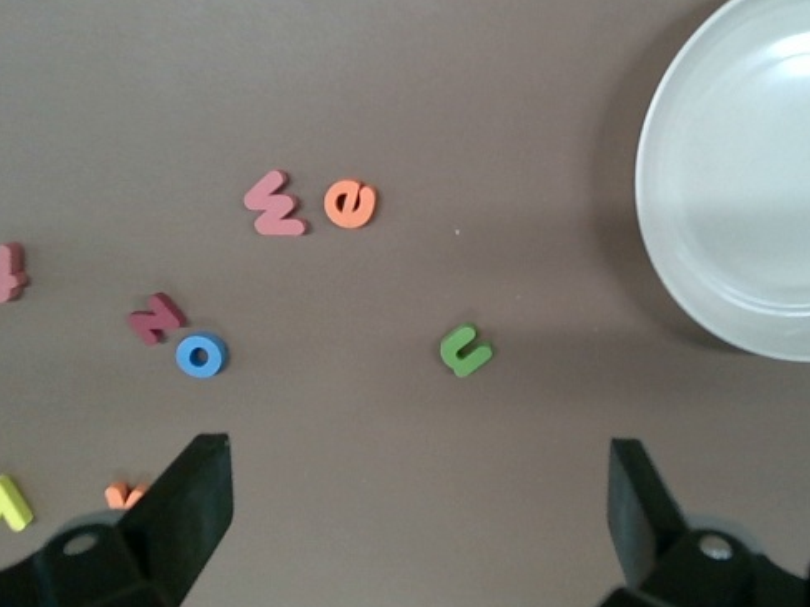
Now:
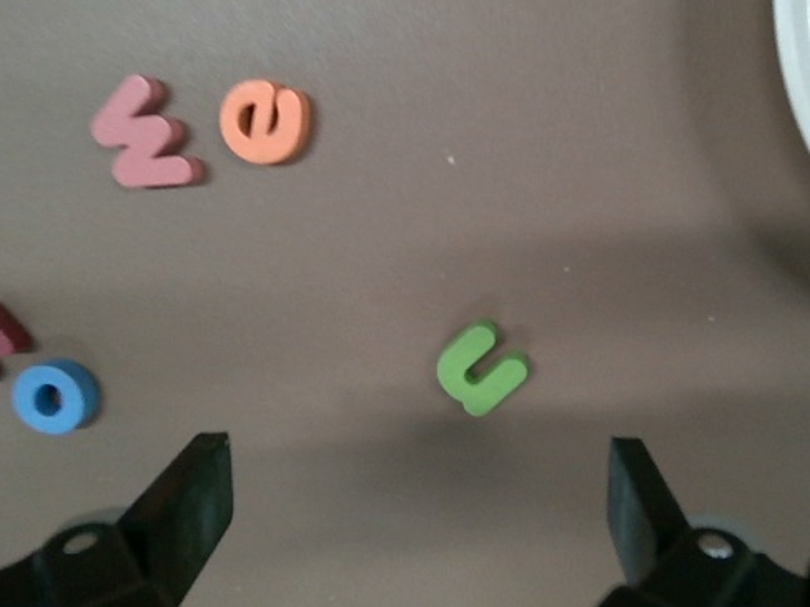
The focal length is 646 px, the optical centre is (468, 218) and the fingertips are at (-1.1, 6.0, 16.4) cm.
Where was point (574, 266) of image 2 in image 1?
[522, 296]
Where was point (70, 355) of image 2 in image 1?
[213, 330]
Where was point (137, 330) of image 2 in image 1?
[257, 317]
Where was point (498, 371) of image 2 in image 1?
[475, 352]
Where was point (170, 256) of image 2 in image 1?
[283, 276]
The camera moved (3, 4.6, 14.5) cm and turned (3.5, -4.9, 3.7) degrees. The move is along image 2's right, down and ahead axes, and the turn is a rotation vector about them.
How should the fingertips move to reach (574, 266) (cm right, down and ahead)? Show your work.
In image 1: (522, 296)
Lens distortion: small
Without the rotation = (522, 296) rotated by (-3.5, 4.9, -3.7) degrees = (585, 332)
Disparity in y = 332 - 266 = 66 px
Pixels from centre = 332 - 218 = 114 px
Depth = (focal length * move down - pixels from centre * move ahead) / disparity = (646 * 4.6 - 114 * 14.5) / 66 = (2971.6 - 1653) / 66 = 1318.6 / 66 = 20.0 cm
Right of the camera = (x - centre x) * depth / focal length = (574 - 468) * 20.0 / 646 = 3.3 cm
Down from the camera = (y - centre y) * depth / focal length = (266 - 218) * 20.0 / 646 = 1.5 cm
From the fingertips = (right, down, depth) - fingertips = (3.3, 1.5, 20.0) - (-1.1, 6.0, 16.4) = (4.4, -4.5, 3.6) cm
Between the fingers? no
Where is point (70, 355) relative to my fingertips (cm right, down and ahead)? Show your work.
In image 1: (213, 330)
Lens distortion: small
Without the rotation = (213, 330) rotated by (-3.5, 4.9, -3.7) degrees = (281, 382)
Disparity in x = 281 - 70 = 211 px
Pixels from centre = 281 - 468 = -187 px
Depth = (focal length * move right - pixels from centre * move ahead) / disparity = (646 * 3 - (-187) * 14.5) / 211 = (1938 - (-2711.5)) / 211 = 4649.5 / 211 = 22.0 cm
Right of the camera = (x - centre x) * depth / focal length = (70 - 468) * 22.0 / 646 = -13.6 cm
Down from the camera = (y - centre y) * depth / focal length = (355 - 218) * 22.0 / 646 = 4.7 cm
From the fingertips = (right, down, depth) - fingertips = (-13.6, 4.7, 22.0) - (-1.1, 6.0, 16.4) = (-12.5, -1.3, 5.6) cm
Between the fingers? no
